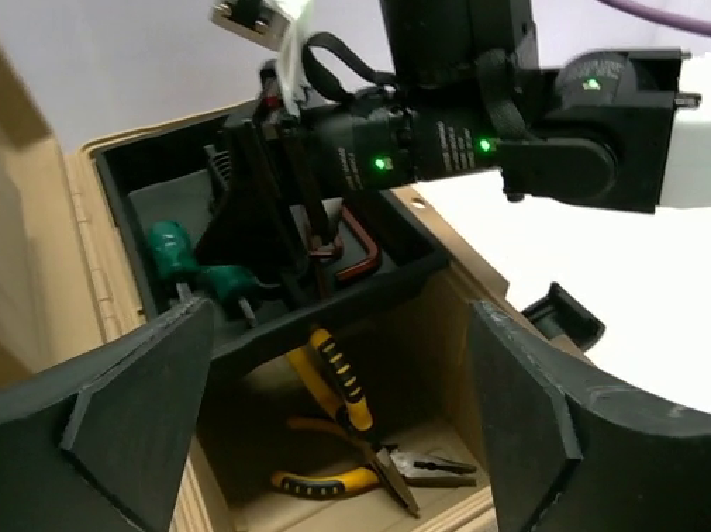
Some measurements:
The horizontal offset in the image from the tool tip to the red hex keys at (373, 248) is 2 cm right.
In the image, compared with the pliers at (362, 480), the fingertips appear higher.
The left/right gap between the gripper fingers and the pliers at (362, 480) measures 1 cm right.
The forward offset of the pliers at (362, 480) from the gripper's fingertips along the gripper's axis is 5 cm.
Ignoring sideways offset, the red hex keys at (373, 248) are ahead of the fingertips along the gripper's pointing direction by 20 cm.
